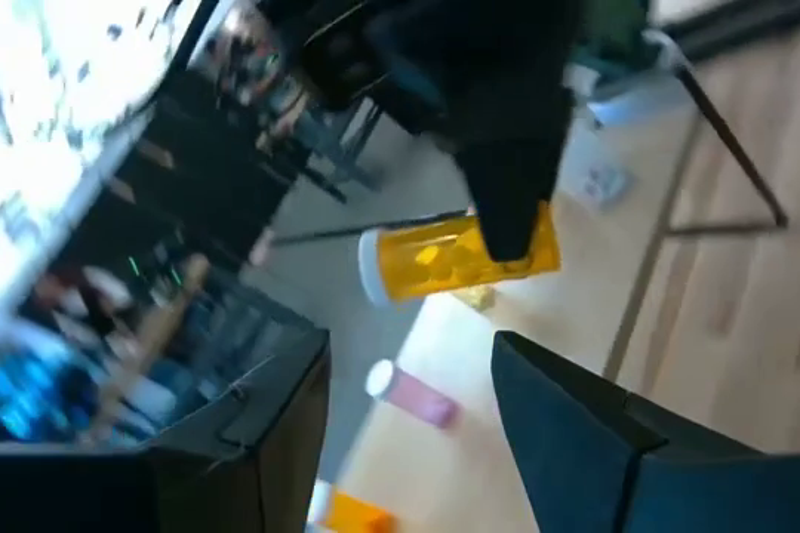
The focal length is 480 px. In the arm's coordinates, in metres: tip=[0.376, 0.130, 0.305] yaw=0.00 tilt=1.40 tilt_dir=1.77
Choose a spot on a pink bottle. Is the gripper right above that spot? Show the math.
Pink bottle: at (394, 387)
Where the gripper would land: below the picture
Gap right in the picture ≈ -0.118 m
Gap up in the picture ≈ 0.133 m
Picture right, in the arm's axes = (cos(yaw), sin(yaw)) = (cos(0.00), sin(0.00)) = (1.000, 0.000)
Picture up, in the arm's axes = (-sin(yaw), cos(yaw)) = (0.000, 1.000)
Move = gap right × picture right + gap up × picture up = -0.118 × (1.000, 0.000) + 0.133 × (0.000, 1.000) = (-0.118, 0.133) m
Target = tip + move = (0.376, 0.130) + (-0.118, 0.133) = (0.258, 0.263) m
Distance to move = √((-0.118)² + 0.133²) = 0.178 m
Lined up (within 0.02 m)? 0.178 ≥ 0.02, so no
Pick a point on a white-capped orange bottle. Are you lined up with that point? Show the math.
White-capped orange bottle: at (424, 259)
Where the gripper would land: below the picture
Gap right in the picture ≈ -0.006 m
Gap up in the picture ≈ 0.061 m
Picture right, in the arm's axes = (cos(yaw), sin(yaw)) = (cos(0.00), sin(0.00)) = (1.000, 0.000)
Picture up, in the arm's axes = (-sin(yaw), cos(yaw)) = (0.000, 1.000)
Move = gap right × picture right + gap up × picture up = -0.006 × (1.000, 0.000) + 0.061 × (0.000, 1.000) = (-0.006, 0.061) m
Target = tip + move = (0.376, 0.130) + (-0.006, 0.061) = (0.370, 0.191) m
Distance to move = √((-0.006)² + 0.061²) = 0.061 m
Lined up (within 0.02 m)? 0.061 ≥ 0.02, so no
